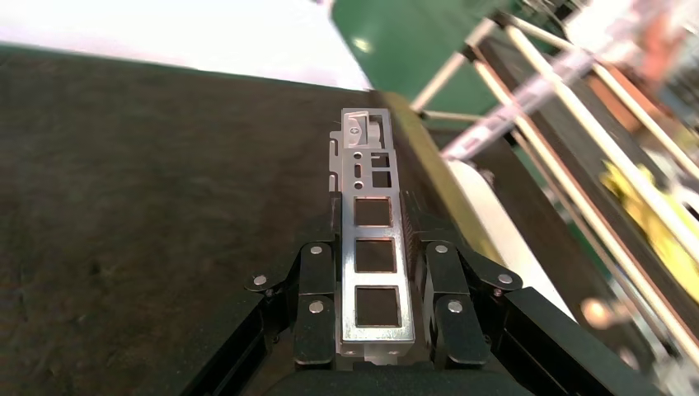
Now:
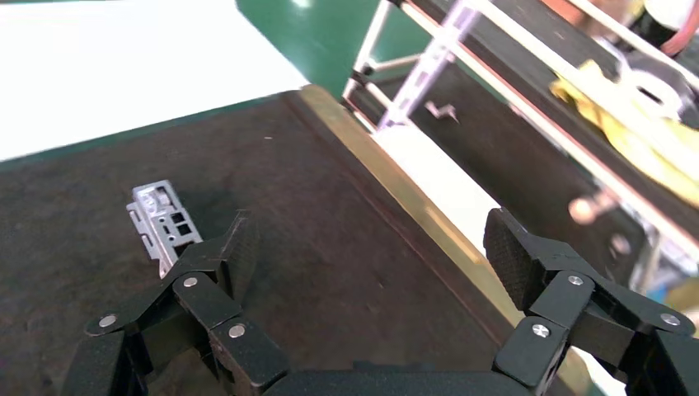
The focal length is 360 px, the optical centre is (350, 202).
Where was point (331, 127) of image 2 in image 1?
[408, 136]
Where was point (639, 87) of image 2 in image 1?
[686, 204]
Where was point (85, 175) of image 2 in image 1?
[179, 94]
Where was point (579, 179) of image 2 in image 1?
[598, 281]
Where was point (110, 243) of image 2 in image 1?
[184, 163]
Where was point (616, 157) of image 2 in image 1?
[655, 264]
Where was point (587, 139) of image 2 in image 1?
[629, 237]
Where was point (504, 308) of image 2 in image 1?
hidden
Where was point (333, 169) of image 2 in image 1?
[402, 174]
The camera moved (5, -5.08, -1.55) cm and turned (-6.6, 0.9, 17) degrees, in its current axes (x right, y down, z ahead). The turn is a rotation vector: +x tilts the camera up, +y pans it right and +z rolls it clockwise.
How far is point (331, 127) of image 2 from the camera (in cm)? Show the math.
Match in image 1: (408, 136)
Lens distortion: small
With the camera's turn undone = (408, 136) rotated by (6.6, -0.9, -17) degrees = (375, 79)
Parallax in y = 79 - 127 = -48 px
Pixels from centre = 79 - 202 = -123 px
Depth = (focal length * move down - pixels from centre * move ahead) / parallax = (360 * (-5.08) - (-123) * (-1.55)) / (-48) = (-1828.8 - 190.65) / (-48) = -2019.45 / (-48) = 42.1 cm
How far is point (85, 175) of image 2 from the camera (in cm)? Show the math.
Match in image 1: (179, 94)
Lens distortion: small
With the camera's turn undone = (179, 94) rotated by (6.6, -0.9, -17) degrees = (135, 106)
Parallax in y = 106 - 175 = -69 px
Pixels from centre = 106 - 202 = -96 px
Depth = (focal length * move down - pixels from centre * move ahead) / parallax = (360 * (-5.08) - (-96) * (-1.55)) / (-69) = (-1828.8 - 148.8) / (-69) = -1977.6 / (-69) = 28.7 cm
